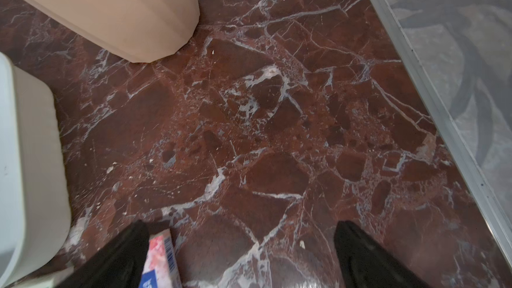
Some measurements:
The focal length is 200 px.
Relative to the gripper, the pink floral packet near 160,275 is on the left.
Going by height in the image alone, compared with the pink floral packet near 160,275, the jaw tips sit higher.
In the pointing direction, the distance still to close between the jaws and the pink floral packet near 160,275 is 4 centimeters.
